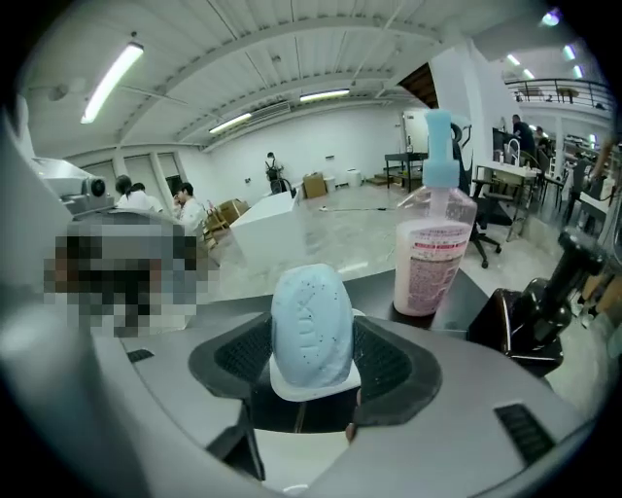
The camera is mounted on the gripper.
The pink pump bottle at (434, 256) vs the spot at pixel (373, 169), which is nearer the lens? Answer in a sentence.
Of the pink pump bottle at (434, 256) and the spot at pixel (373, 169), the camera is closer to the pink pump bottle at (434, 256).

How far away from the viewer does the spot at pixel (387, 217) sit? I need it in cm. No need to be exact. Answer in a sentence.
The spot at pixel (387, 217) is at a depth of 207 cm.

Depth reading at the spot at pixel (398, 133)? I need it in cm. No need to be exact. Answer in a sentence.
Looking through the camera, the spot at pixel (398, 133) is about 383 cm away.

